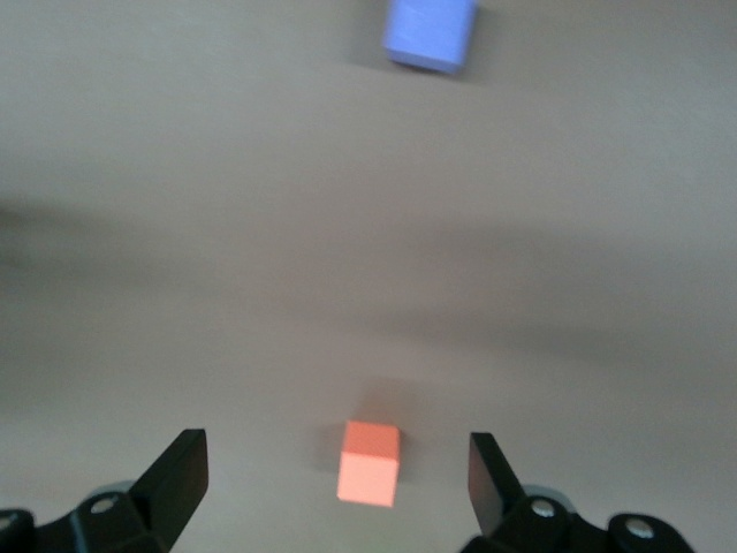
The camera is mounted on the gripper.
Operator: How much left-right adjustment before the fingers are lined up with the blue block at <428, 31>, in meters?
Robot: 0.057 meters right.
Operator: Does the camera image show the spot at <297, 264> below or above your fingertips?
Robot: Above.
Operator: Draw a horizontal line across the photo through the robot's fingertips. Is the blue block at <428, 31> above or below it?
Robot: Above.
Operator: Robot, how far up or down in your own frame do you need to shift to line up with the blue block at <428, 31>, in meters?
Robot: 0.228 meters up.
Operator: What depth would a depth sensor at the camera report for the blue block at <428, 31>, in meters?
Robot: ~0.343 meters.
